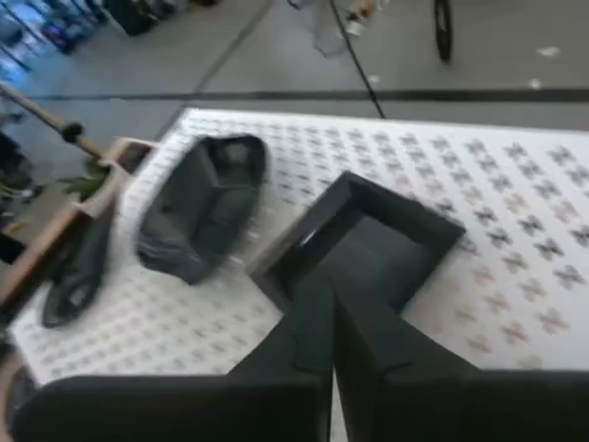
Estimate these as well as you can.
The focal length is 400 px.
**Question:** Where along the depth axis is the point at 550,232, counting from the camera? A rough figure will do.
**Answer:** About 136 mm.

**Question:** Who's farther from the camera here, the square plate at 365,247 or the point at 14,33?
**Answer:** Probably the point at 14,33.

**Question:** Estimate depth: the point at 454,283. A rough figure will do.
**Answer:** Around 142 mm.

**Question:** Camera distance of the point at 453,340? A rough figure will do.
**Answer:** Estimated at 131 mm.

